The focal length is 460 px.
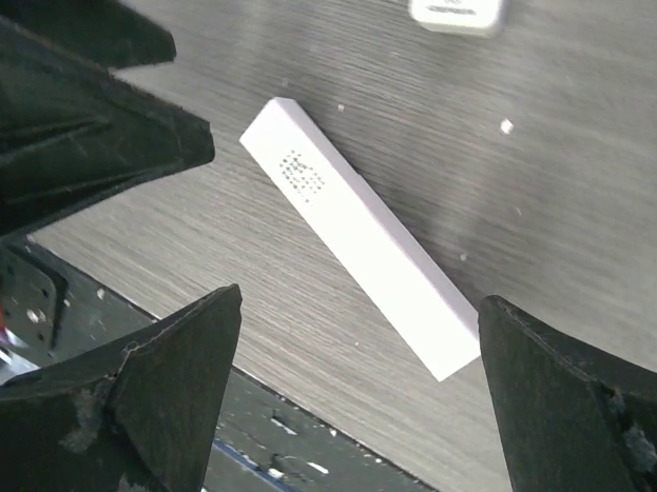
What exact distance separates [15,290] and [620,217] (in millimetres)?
415

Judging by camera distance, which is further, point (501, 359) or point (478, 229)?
point (478, 229)

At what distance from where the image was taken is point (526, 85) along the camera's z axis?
7.35 inches

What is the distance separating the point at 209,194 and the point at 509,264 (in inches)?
6.91

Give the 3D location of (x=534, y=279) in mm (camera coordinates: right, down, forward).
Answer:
(94, 15, 200)

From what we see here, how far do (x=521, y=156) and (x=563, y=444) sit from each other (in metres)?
0.14

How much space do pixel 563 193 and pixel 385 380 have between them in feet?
0.44

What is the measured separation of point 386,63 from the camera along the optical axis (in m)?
0.21

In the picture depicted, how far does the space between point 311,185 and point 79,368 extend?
144 millimetres

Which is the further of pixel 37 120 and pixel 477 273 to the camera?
pixel 477 273

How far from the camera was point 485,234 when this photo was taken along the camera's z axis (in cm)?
20.7

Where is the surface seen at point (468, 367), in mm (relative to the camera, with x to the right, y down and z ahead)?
(71, 61, 223)

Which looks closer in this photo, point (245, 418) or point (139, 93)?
point (139, 93)

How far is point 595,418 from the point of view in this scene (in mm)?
70

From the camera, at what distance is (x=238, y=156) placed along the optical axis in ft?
0.86

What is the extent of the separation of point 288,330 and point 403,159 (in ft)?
0.40

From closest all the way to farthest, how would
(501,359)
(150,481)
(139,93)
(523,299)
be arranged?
(150,481)
(501,359)
(139,93)
(523,299)

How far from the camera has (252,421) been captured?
0.30 m

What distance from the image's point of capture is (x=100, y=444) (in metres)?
0.07

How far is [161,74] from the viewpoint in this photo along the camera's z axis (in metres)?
0.28

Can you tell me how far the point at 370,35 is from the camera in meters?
0.21

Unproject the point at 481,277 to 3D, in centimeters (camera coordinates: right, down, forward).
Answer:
(7.3, 1.5, 21.1)

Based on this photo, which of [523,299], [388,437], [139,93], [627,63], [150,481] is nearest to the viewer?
[150,481]
